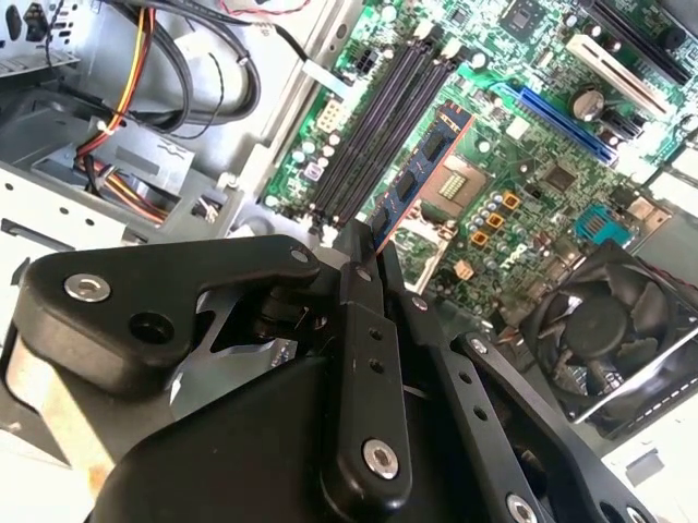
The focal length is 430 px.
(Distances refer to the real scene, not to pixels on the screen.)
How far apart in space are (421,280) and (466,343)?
238 millimetres

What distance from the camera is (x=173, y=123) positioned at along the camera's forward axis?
0.28 m

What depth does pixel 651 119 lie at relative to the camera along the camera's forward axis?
0.981 feet

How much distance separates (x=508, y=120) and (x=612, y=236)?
116mm

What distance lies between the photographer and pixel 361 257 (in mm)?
133

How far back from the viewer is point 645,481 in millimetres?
313

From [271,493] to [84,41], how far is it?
0.32m

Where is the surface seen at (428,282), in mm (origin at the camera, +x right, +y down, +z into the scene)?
(68, 19, 367)

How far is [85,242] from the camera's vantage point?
0.588 ft

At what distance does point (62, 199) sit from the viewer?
0.17 m

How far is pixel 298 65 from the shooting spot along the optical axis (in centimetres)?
29.1

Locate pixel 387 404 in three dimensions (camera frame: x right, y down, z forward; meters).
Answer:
(0.007, 0.025, 0.073)

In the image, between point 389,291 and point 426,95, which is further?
point 426,95

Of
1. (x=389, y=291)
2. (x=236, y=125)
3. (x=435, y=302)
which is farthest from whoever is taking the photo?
(x=435, y=302)

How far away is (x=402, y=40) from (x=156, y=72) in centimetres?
16.3

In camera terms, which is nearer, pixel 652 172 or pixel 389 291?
pixel 389 291

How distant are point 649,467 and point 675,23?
30.6 cm

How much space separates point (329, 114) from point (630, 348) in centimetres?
23.2

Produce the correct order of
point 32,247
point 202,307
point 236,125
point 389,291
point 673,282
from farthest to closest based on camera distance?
point 236,125 > point 673,282 > point 32,247 > point 389,291 > point 202,307

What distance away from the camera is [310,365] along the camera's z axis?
0.274 feet

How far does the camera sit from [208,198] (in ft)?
0.98

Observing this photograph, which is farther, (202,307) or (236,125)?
(236,125)

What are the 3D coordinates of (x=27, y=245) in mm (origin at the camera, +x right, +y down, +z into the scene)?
(-135, -6, 180)
